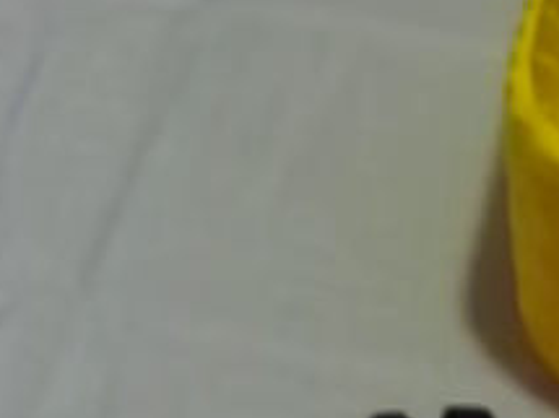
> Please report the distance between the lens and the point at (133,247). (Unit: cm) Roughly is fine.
about 35 cm
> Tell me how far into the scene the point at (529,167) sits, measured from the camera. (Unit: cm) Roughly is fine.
about 26 cm
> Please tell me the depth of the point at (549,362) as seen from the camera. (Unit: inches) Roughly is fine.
about 12 in
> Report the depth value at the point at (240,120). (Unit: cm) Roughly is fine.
about 40 cm
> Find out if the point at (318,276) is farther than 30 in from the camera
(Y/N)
N
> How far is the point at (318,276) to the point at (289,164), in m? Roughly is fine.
about 0.06 m
